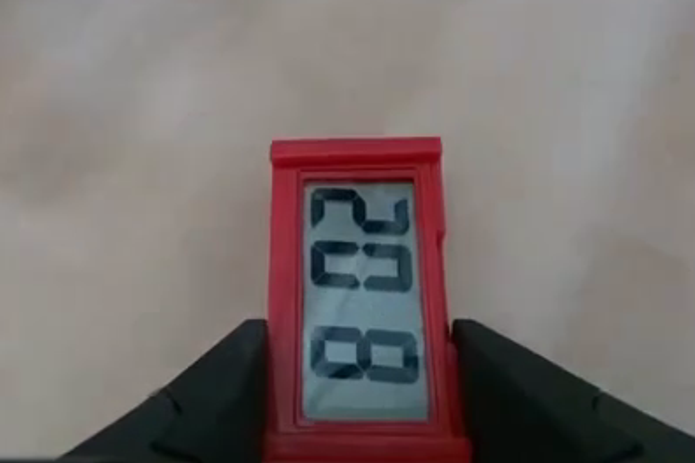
* **the small grey display located at column 364, row 376 distance to camera:** 90 mm
* **the small grey display located at column 364, row 376 grasp width:** 19 mm
* **the small grey display located at column 364, row 376 end-to-end length:** 40 mm
